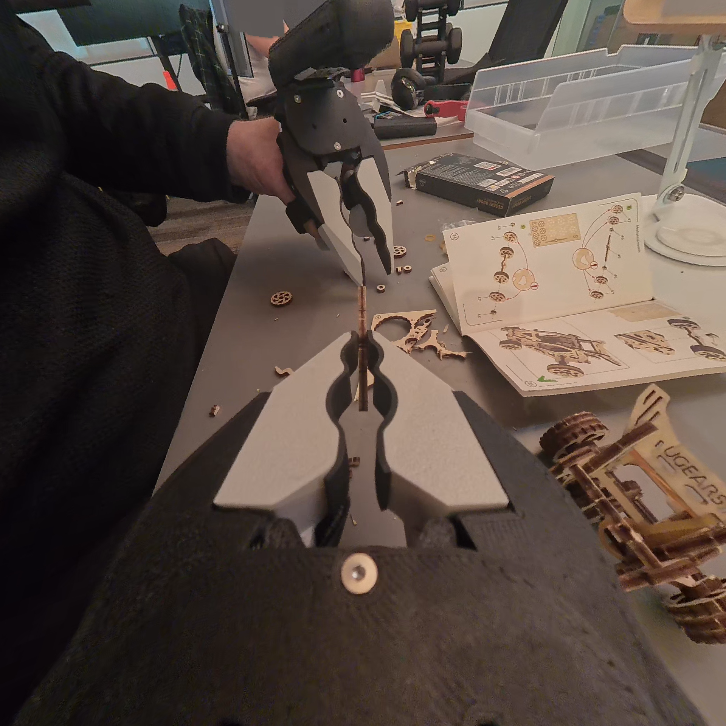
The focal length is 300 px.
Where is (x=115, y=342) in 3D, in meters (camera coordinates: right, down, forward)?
(-0.158, -0.013, 0.195)

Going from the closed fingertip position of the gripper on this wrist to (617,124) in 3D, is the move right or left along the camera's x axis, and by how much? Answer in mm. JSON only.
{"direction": "right", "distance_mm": 368}

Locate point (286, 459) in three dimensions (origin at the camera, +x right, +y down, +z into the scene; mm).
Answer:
(-18, 23, 73)

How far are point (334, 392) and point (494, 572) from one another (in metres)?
0.061

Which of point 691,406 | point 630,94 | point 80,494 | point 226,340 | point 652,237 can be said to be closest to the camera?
point 80,494

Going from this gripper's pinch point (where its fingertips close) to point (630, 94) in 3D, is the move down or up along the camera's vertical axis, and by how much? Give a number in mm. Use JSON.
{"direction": "up", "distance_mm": 346}

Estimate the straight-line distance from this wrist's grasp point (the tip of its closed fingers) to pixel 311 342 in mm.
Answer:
123

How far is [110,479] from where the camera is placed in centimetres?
18.0

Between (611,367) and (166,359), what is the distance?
0.310 m

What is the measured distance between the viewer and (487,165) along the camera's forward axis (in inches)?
17.06

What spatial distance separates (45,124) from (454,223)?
356mm

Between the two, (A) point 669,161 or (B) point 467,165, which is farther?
(B) point 467,165

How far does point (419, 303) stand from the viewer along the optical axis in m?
0.286

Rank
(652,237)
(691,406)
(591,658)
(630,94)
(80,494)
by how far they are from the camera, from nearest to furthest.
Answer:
(591,658) → (80,494) → (691,406) → (652,237) → (630,94)

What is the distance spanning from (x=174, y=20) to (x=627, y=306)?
13.194 ft

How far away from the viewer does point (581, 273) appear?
25.1 cm

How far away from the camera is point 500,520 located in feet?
0.201

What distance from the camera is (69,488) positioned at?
163mm

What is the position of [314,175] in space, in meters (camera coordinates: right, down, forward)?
(-0.040, -0.157, 0.255)

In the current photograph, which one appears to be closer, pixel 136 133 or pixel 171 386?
pixel 171 386

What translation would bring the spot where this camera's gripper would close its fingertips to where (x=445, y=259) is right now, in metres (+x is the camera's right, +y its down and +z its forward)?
(0.090, -0.098, 0.180)

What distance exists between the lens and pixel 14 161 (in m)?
0.161

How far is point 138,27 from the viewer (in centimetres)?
253.2

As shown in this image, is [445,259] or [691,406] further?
[445,259]

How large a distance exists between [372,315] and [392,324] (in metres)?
0.023

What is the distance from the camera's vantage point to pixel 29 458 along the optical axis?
0.148 metres

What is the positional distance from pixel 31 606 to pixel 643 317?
0.421 meters
